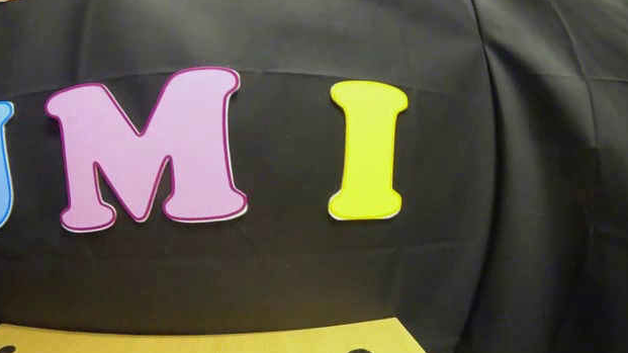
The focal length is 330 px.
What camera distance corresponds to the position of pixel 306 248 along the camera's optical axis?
608mm

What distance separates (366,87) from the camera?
62.2 cm

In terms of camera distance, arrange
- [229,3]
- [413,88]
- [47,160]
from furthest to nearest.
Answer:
[413,88]
[229,3]
[47,160]

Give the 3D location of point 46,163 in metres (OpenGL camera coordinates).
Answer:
(-0.495, 0.059, -0.460)

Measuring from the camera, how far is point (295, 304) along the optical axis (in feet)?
2.033

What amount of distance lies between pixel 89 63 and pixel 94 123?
14.6 cm

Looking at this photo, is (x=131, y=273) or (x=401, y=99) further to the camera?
(x=401, y=99)

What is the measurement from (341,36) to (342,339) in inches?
28.03

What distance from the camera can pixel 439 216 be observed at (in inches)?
27.08

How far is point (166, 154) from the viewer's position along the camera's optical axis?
525 mm

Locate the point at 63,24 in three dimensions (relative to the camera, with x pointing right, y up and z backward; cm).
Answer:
(-47.5, 40.1, -44.9)

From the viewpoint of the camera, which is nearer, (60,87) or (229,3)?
(60,87)

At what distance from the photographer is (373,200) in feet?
2.082

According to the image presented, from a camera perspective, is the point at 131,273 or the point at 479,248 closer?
the point at 131,273

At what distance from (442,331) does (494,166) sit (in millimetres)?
504

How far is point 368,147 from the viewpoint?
24.64 inches

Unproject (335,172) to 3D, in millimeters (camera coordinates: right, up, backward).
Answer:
(40, 9, -612)

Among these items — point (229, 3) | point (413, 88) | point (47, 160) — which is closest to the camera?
point (47, 160)

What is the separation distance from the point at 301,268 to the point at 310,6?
2.013 feet

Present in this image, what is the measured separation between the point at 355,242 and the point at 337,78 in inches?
14.45

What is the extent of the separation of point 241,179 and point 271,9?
15.70 inches

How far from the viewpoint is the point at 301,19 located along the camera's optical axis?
1.934 ft

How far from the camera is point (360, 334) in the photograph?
624 mm
